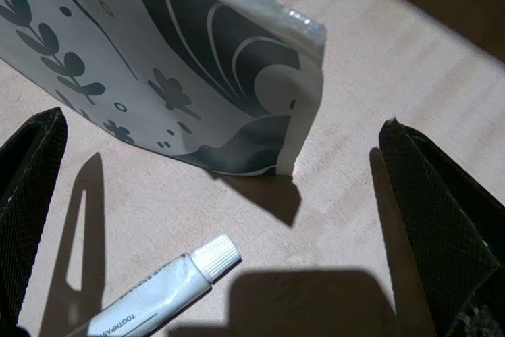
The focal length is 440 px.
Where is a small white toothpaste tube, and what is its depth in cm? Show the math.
Location: (153, 304)
Endpoints: (126, 292), (153, 333)
Size in pixels = sqrt((153 - 126)^2 + (333 - 292)^2) = 49 px
Physical size: about 1.4 cm
Depth = focal length * physical size / size in pixels = 440 * 1.4 / 49 = 12.6 cm
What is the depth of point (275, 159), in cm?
11.9
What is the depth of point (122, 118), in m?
0.139
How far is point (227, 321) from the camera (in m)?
0.127
